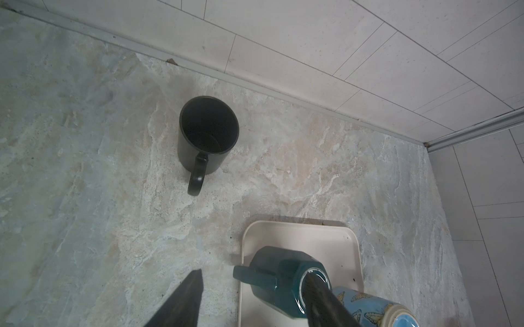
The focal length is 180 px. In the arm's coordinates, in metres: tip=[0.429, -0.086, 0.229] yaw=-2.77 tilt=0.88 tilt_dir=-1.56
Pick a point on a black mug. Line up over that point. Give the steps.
Black mug: pixel (213, 121)
Spot straight below the gripper: (195, 255)
Error right in the image: about 0.001 m
Error up in the image: about 0.188 m
Image right, in the arm's axes = (cos(yaw), sin(yaw)) = (cos(-2.77), sin(-2.77)) = (-0.932, -0.363)
Image up, in the arm's axes = (-sin(yaw), cos(yaw)) = (0.363, -0.932)
Move = error right * image right + error up * image up = 0.001 * (-0.932, -0.363) + 0.188 * (0.363, -0.932) = (0.067, -0.176) m
Goal = tip + move = (0.429, -0.086) + (0.067, -0.176) = (0.496, -0.262) m
Distance to move = sqrt(0.067^2 + (-0.176)^2) = 0.188 m
Lined up before the move (within 0.02 m)? 0.188 >= 0.02, so no
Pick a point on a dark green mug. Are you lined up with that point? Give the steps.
Dark green mug: pixel (279, 267)
Spot straight below the gripper: (195, 255)
Error right in the image: about 0.098 m
Error up in the image: about -0.013 m
Image right, in the arm's axes = (cos(yaw), sin(yaw)) = (cos(-2.77), sin(-2.77)) = (-0.932, -0.363)
Image up, in the arm's axes = (-sin(yaw), cos(yaw)) = (0.363, -0.932)
Move = error right * image right + error up * image up = 0.098 * (-0.932, -0.363) + (-0.013) * (0.363, -0.932) = (-0.096, -0.023) m
Goal = tip + move = (0.429, -0.086) + (-0.096, -0.023) = (0.333, -0.109) m
Distance to move = sqrt((-0.096)^2 + (-0.023)^2) = 0.099 m
Lined up (within 0.02 m)? 0.099 >= 0.02, so no
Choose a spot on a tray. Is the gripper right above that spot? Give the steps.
Tray: pixel (330, 243)
Spot straight below the gripper: (195, 255)
Error right in the image: about 0.273 m
Error up in the image: about 0.014 m
Image right, in the arm's axes = (cos(yaw), sin(yaw)) = (cos(-2.77), sin(-2.77)) = (-0.932, -0.363)
Image up, in the arm's axes = (-sin(yaw), cos(yaw)) = (0.363, -0.932)
Move = error right * image right + error up * image up = 0.273 * (-0.932, -0.363) + 0.014 * (0.363, -0.932) = (-0.249, -0.112) m
Goal = tip + move = (0.429, -0.086) + (-0.249, -0.112) = (0.180, -0.198) m
Distance to move = sqrt((-0.249)^2 + (-0.112)^2) = 0.273 m
Lined up (within 0.02 m)? 0.273 >= 0.02, so no
